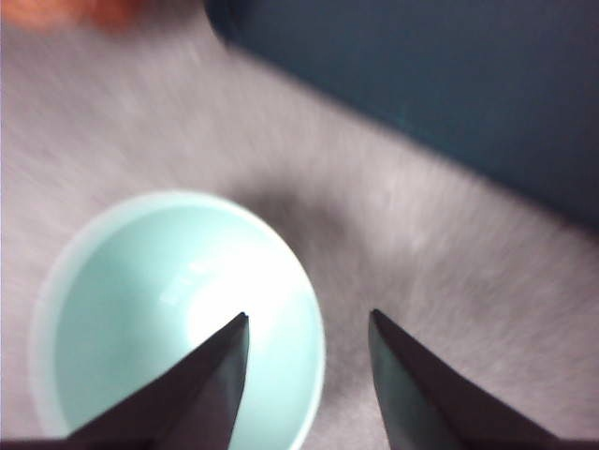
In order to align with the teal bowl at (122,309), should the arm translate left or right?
left

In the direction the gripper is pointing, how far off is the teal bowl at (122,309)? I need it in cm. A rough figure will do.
7 cm

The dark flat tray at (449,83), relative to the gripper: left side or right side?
right

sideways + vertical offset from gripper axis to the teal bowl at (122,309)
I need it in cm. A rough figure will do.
left 9 cm, down 4 cm

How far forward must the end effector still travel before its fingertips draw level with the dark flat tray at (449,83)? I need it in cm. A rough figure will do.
11 cm

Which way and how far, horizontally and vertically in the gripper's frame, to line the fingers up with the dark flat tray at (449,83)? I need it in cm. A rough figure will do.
right 7 cm, up 6 cm

